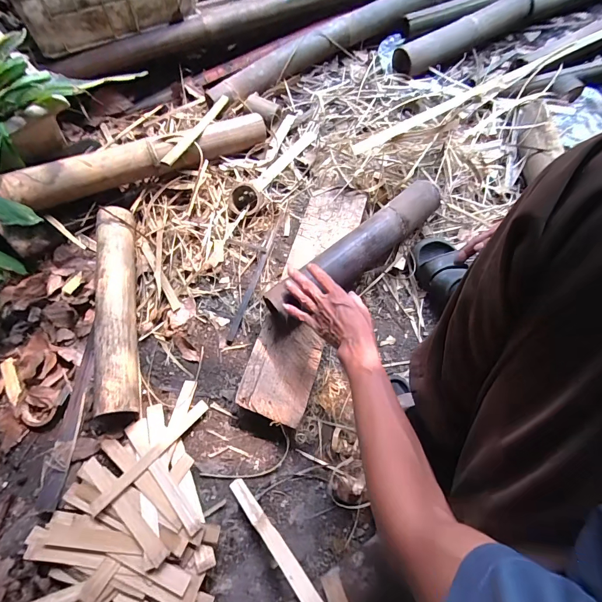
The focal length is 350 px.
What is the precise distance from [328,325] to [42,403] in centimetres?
56.0

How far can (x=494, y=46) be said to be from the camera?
1003 millimetres

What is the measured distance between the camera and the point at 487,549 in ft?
0.732

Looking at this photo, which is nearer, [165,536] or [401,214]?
[165,536]

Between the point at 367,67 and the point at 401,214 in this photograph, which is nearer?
the point at 401,214

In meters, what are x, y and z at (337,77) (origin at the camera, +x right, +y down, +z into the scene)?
(0.102, -0.627, 0.992)

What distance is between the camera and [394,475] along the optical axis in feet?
1.135

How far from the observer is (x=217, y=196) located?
82.2cm

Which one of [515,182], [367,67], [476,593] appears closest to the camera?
[476,593]

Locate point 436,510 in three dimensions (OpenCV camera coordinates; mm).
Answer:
(119, 184, 311)

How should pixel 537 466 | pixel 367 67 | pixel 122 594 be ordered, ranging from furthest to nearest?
pixel 367 67, pixel 122 594, pixel 537 466

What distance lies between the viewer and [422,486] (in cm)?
33.4

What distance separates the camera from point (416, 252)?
0.733 meters

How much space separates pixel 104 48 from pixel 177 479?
0.984 m

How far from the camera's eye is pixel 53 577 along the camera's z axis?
1.802 feet

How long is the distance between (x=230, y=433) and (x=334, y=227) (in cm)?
44.9

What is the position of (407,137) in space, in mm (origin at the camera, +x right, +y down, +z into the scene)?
(240, -369, 798)

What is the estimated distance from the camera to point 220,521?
573mm

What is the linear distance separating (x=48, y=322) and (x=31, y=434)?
8.88 inches

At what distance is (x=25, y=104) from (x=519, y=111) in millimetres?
1073

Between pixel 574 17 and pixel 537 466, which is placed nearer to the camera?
pixel 537 466

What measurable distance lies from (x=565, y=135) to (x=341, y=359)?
0.867m

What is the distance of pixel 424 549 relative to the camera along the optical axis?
25.7 centimetres
